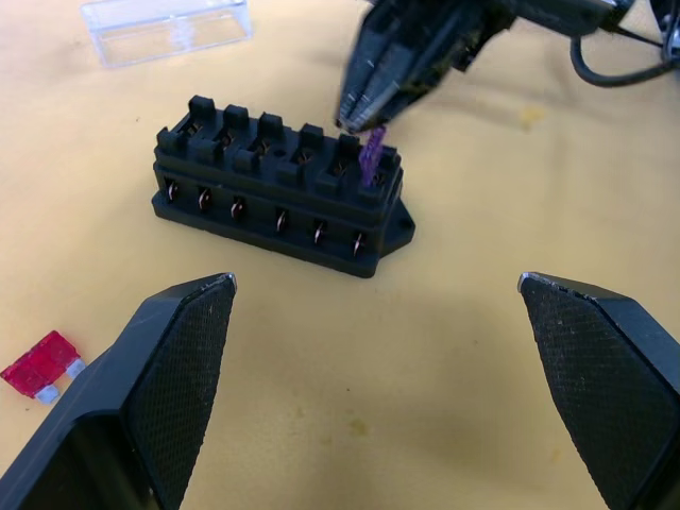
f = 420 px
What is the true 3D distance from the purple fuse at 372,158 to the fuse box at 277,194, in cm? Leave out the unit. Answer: 3.7
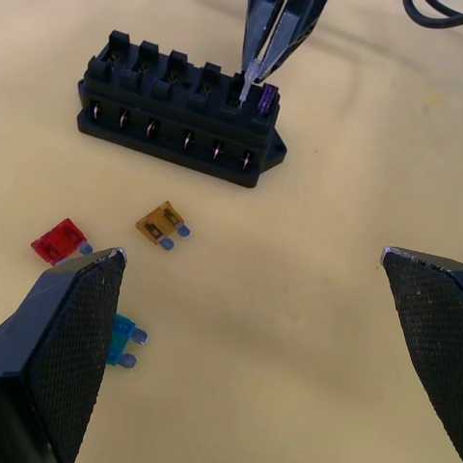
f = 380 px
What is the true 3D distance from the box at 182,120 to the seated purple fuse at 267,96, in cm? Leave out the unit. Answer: 4.1
